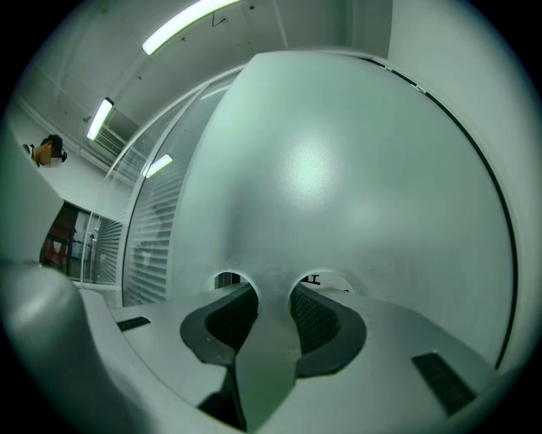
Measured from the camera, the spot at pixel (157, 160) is 38.5 cm away.
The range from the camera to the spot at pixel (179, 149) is 34.2 cm.
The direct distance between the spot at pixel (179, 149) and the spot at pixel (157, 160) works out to 15.1 cm.
